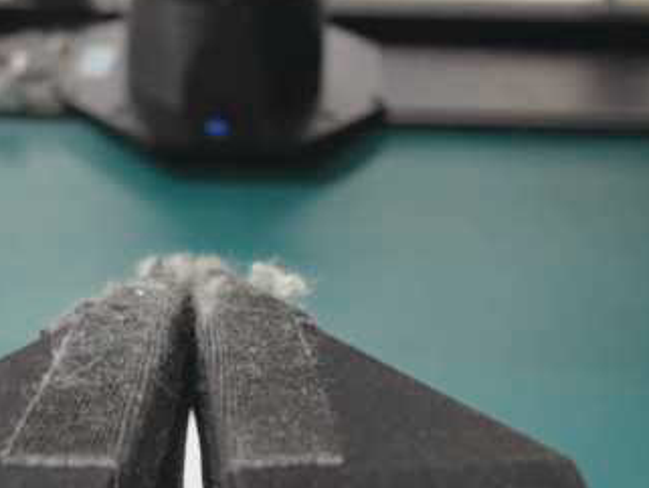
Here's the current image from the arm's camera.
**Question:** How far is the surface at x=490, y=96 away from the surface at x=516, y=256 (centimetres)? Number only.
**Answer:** 21.0

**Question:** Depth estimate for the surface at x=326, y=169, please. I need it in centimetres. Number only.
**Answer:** 81.6

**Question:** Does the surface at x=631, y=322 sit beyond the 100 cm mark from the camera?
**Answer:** no

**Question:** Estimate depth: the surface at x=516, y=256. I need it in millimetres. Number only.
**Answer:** 742

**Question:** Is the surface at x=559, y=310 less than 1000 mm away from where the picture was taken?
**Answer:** yes

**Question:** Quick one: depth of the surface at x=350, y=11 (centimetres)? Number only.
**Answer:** 101.7

